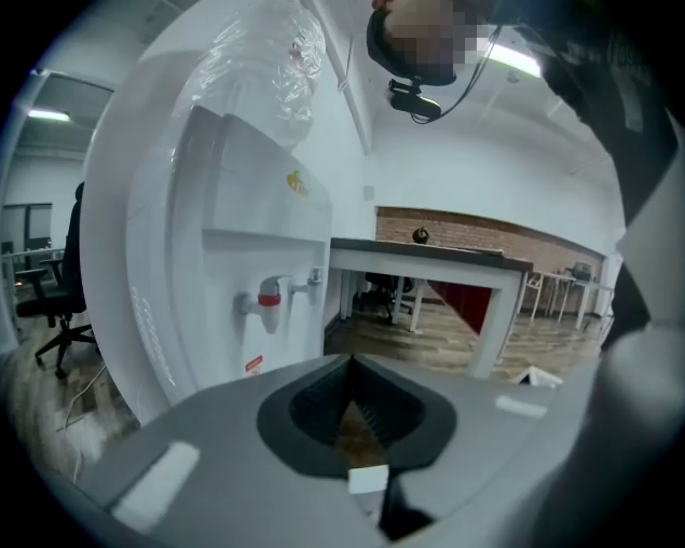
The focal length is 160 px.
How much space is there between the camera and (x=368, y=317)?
1692 mm

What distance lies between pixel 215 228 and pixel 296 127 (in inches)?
9.24

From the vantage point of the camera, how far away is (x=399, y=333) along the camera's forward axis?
1.382 meters

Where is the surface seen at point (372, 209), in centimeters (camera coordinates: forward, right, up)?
(211.7, 41.2, 88.2)

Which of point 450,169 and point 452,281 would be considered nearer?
point 452,281

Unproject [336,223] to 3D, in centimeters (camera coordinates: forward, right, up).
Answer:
(119.5, -4.9, 37.9)

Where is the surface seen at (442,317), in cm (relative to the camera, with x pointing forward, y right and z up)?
(172.7, 119.9, -52.6)

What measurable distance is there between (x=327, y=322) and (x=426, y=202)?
1.930 meters

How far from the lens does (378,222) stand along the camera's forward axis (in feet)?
7.384

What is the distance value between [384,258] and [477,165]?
2.593 meters

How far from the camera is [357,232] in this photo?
1908 mm

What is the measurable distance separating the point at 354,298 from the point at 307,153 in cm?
180.5

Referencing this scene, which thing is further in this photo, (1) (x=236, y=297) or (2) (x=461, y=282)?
(2) (x=461, y=282)

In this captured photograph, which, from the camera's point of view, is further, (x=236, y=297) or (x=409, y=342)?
(x=409, y=342)

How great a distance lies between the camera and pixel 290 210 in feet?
0.593

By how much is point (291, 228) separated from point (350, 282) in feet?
4.705

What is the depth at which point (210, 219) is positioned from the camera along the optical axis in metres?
0.096

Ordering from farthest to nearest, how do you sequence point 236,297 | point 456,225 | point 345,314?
point 456,225
point 345,314
point 236,297

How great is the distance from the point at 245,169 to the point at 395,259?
0.298m

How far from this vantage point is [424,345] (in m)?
1.189

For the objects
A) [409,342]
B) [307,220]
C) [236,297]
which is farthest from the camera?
[409,342]

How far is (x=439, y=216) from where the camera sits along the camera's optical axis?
6.497 feet

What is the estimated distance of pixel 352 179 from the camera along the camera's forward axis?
1.442m
